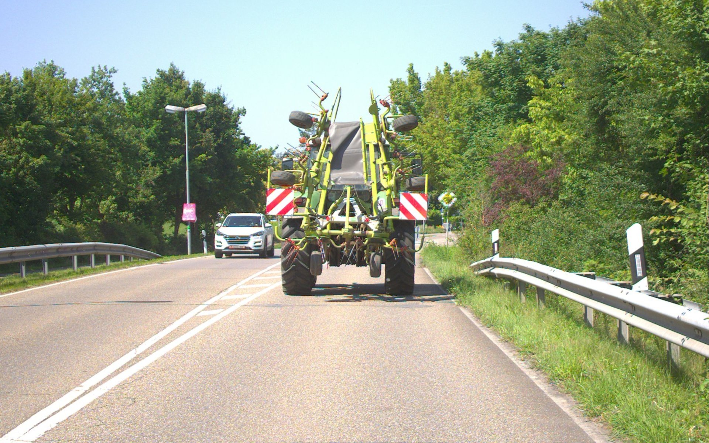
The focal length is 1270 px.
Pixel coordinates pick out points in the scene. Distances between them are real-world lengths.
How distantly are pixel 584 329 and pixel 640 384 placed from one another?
4164 millimetres

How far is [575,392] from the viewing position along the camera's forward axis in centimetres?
984

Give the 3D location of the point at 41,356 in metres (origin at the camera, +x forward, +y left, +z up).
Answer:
(12.32, 3.02, -1.35)

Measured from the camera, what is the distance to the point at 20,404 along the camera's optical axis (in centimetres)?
921

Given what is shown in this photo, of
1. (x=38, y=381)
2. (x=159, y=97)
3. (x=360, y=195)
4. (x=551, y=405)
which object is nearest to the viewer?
(x=551, y=405)

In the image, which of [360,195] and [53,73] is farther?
[53,73]

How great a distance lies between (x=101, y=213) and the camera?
204 ft

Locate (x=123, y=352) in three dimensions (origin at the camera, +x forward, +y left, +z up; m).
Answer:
(12.71, 2.29, -1.35)

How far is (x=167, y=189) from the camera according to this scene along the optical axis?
70.2 m

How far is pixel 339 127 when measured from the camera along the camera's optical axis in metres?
20.3

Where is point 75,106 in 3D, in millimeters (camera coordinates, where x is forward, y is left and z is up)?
(55484, 12114, 4830)

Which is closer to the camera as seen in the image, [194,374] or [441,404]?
[441,404]

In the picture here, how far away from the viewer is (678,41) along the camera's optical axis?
16756 millimetres

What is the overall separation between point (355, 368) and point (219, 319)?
18.0 feet

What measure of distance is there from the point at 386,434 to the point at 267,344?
5.78 m

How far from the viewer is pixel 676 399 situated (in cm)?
901

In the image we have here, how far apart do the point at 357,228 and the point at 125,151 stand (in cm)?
3679

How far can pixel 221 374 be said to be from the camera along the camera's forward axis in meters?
11.2

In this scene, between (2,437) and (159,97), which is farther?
(159,97)

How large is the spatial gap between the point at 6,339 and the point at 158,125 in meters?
58.0

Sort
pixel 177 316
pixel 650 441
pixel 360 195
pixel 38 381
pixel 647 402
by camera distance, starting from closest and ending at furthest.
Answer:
pixel 650 441
pixel 647 402
pixel 38 381
pixel 177 316
pixel 360 195

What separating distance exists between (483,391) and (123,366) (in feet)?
11.5

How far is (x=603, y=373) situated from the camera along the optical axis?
10364 millimetres
